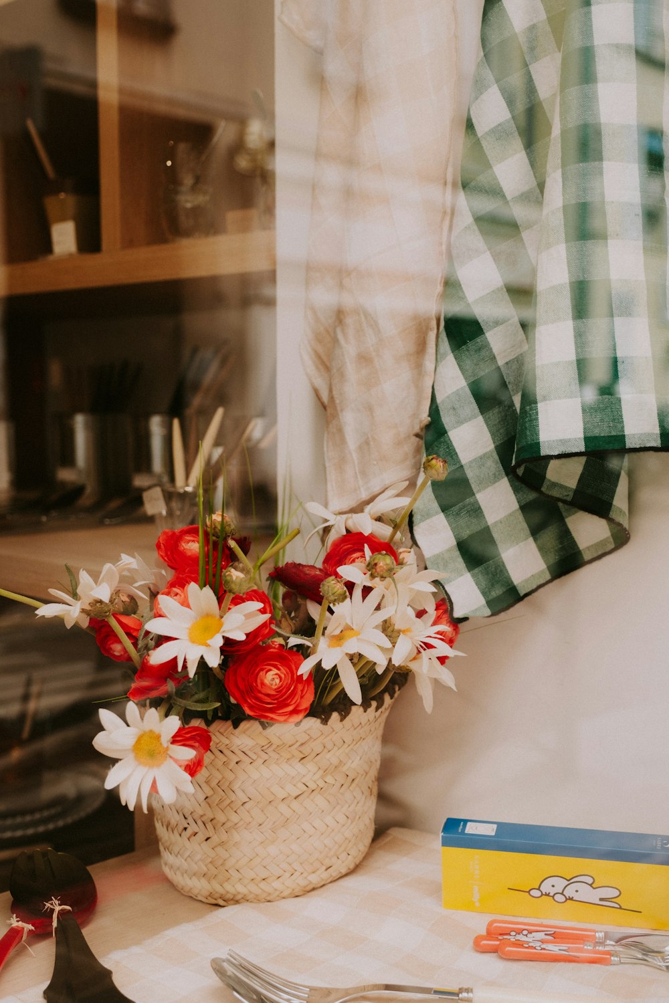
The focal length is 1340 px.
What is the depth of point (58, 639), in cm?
99.5
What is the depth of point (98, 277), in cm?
122.2
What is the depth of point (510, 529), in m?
0.843
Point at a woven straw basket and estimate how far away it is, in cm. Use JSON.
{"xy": [274, 808], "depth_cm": 81.8}
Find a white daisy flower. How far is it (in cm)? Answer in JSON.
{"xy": [201, 627], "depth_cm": 75.7}
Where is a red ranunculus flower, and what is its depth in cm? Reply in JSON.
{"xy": [190, 549], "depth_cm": 81.2}
